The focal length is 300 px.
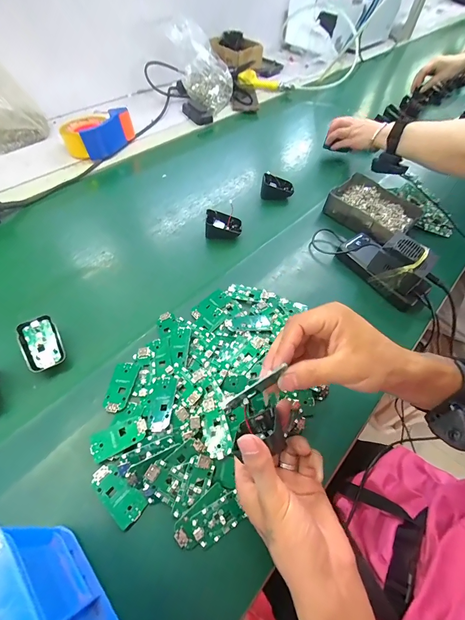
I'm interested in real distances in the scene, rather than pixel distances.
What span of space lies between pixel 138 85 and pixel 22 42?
13.15 inches

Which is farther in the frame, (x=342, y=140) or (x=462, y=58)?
(x=462, y=58)

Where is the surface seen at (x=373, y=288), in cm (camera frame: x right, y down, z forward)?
(24.3, -3.7, 51.0)

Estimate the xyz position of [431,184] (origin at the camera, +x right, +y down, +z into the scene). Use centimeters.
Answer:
(44.6, -28.3, 66.3)

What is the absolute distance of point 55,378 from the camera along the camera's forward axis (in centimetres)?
38.8

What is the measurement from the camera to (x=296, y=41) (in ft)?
3.92

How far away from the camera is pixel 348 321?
0.836 ft

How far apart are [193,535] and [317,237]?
0.51 meters

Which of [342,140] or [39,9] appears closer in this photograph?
[342,140]

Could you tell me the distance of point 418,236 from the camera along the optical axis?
599 mm

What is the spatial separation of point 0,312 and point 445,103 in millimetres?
1554

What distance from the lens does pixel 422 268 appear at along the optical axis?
1.484 ft

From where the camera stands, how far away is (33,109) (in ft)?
2.27

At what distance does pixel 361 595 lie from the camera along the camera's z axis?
219 millimetres

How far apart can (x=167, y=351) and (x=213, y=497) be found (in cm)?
18.1

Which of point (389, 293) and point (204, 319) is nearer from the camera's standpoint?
point (204, 319)

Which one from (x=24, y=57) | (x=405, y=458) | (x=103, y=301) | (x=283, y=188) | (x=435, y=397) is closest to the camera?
(x=435, y=397)

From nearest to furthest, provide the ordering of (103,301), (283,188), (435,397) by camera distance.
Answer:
(435,397) → (283,188) → (103,301)

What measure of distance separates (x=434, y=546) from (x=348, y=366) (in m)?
0.27

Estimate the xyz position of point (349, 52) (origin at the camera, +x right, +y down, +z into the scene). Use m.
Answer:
(0.462, -1.019, 1.168)

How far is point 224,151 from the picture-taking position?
1180 mm

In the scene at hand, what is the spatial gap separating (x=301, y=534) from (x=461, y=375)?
209 mm

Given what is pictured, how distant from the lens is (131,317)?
0.84 metres
